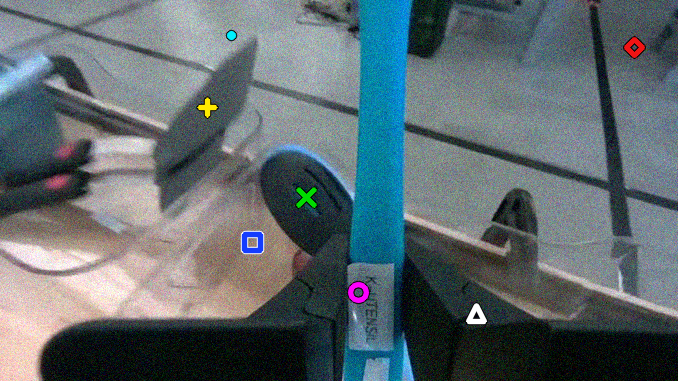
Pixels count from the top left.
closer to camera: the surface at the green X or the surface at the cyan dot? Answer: the surface at the green X
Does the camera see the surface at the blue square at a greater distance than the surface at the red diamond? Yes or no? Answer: No.
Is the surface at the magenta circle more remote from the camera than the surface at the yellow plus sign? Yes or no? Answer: No.
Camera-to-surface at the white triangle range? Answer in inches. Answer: Maybe 2.3 in.
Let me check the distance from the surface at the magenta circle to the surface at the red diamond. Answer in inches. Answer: The distance is about 143.7 in.
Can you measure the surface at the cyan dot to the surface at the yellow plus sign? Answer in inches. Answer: Somewhere around 110.0 in.
